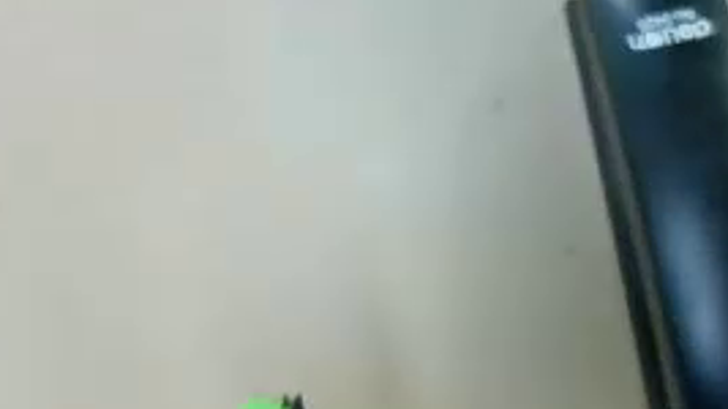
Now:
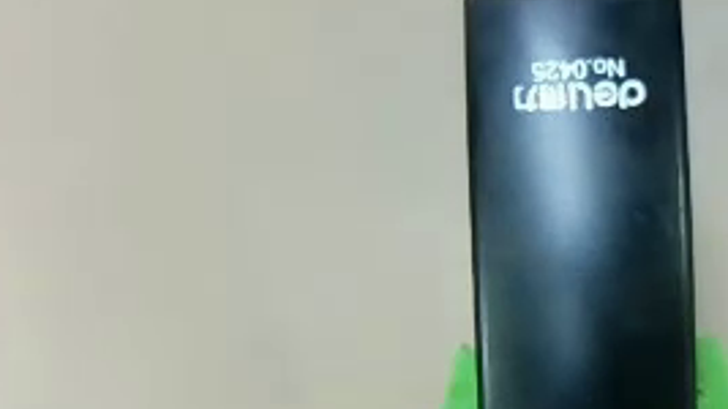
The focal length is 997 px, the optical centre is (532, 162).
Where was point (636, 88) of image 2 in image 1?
moved
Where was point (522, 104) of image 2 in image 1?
moved
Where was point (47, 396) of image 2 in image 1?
out of view
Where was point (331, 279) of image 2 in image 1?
out of view
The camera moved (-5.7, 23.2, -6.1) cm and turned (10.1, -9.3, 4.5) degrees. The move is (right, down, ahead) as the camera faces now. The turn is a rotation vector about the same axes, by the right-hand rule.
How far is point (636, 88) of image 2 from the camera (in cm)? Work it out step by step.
Same point in image 1: it moved, so can't triangulate
Estimated depth ≈ 12.1 cm
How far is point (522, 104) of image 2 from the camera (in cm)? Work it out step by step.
Same point in image 1: it moved, so can't triangulate
Estimated depth ≈ 12.2 cm
